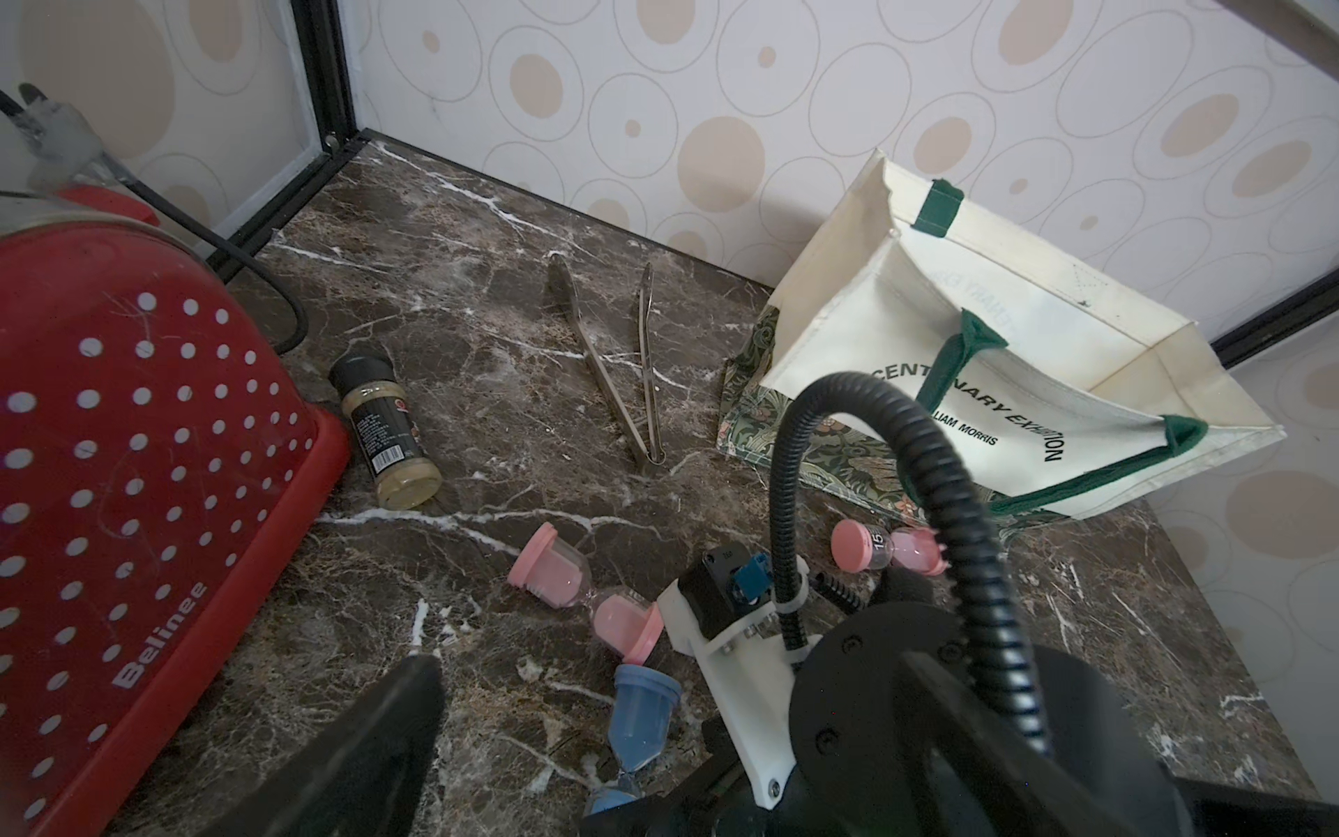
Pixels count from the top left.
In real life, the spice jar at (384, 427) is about 11 cm long.
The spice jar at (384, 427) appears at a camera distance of 31 cm.
